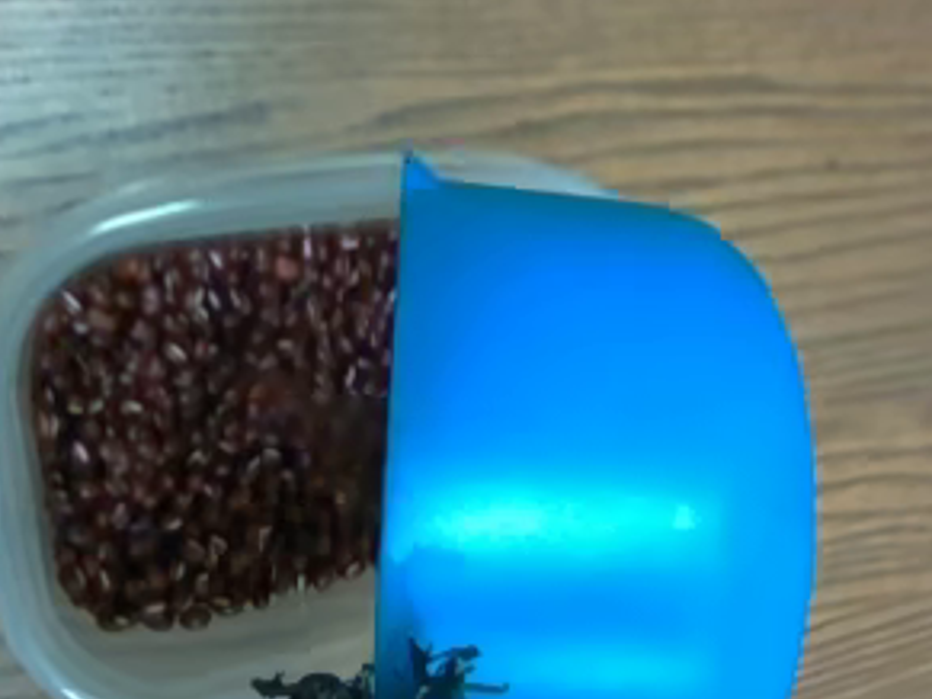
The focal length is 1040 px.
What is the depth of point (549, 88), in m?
0.31
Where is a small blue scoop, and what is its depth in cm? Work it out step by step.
Location: (600, 549)
Endpoints: (388, 488), (810, 511)
Span in the image = √((810 - 388)² + (511 - 488)²) = 423 px
Actual span ≈ 4.4 cm
Depth = focal length × actual span / span in the image = 1040 × 4.4 / 423 = 10.8 cm
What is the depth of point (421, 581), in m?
0.10
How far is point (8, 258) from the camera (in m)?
0.27
